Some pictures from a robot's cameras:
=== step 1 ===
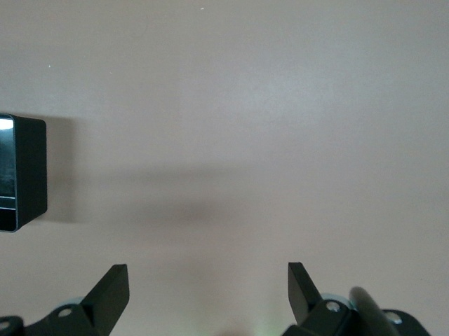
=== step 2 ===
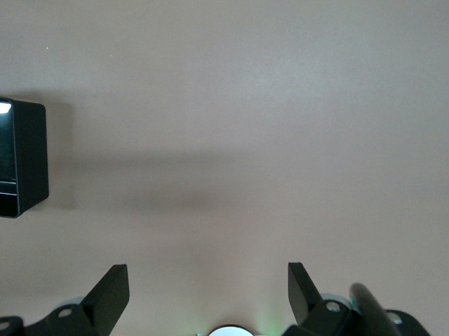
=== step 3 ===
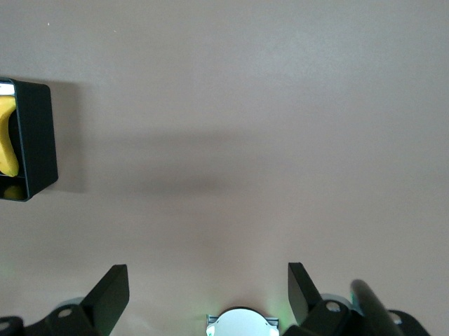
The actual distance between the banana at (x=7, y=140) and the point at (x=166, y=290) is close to 51.4 cm.
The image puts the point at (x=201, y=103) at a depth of 56.9 cm.
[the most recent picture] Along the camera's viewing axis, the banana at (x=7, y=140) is 58.9 cm out.
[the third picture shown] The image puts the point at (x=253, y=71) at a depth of 54.2 cm.
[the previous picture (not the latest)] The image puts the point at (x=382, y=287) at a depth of 65.5 cm.
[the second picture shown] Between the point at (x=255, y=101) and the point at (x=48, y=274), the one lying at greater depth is the point at (x=48, y=274).
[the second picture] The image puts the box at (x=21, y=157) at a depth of 53.9 cm.
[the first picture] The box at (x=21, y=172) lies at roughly 54.6 cm from the camera.
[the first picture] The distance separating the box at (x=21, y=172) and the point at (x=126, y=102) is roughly 25.6 cm.
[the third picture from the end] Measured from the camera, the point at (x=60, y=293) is 69.4 cm away.
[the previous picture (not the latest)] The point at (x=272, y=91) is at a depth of 57.6 cm.
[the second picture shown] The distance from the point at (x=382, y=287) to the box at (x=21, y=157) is 85.7 cm.
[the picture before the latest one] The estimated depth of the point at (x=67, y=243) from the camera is 68.0 cm.
